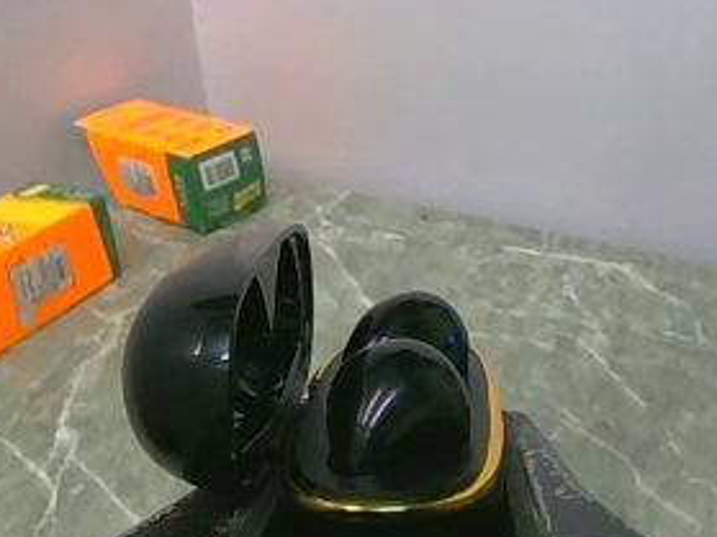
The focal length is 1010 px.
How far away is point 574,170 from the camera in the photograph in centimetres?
81.0

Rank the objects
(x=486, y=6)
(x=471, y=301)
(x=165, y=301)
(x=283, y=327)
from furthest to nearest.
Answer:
(x=486, y=6) → (x=471, y=301) → (x=283, y=327) → (x=165, y=301)

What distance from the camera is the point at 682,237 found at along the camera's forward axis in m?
0.780

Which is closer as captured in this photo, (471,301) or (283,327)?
(283,327)

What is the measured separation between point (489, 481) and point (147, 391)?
4.1 centimetres

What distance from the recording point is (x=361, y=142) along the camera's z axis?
925mm

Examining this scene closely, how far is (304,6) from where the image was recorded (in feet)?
2.943

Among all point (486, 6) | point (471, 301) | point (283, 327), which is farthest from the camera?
point (486, 6)

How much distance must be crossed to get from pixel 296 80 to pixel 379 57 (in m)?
0.097

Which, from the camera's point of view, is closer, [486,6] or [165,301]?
[165,301]

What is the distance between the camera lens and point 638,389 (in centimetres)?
59.3

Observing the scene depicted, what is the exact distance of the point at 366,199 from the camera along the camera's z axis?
2.873ft

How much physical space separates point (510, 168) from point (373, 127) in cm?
13.6

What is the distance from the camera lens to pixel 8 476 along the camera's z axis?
0.577 meters

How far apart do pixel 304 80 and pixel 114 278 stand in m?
0.273

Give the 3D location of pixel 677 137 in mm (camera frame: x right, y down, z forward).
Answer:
(242, -99, 749)

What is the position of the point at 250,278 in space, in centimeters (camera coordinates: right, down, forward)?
(-1.1, 0.1, 10.8)

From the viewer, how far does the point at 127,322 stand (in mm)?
721

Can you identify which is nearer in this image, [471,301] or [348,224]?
[471,301]

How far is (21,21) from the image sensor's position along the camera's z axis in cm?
84.8

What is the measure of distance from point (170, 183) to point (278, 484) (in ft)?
2.441

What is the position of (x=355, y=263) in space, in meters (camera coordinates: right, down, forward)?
(0.000, -0.003, 0.772)

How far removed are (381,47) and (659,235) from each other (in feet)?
0.930
